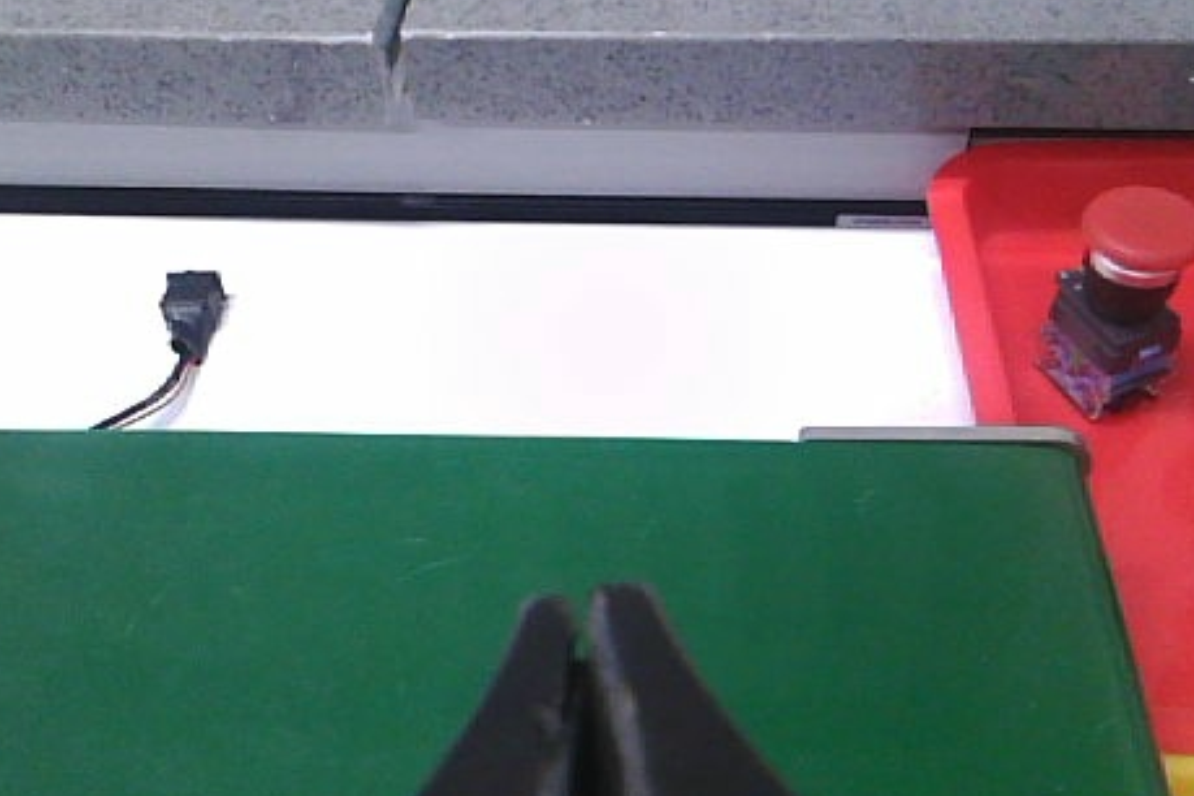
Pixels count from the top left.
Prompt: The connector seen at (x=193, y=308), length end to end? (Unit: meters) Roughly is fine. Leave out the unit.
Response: 0.03

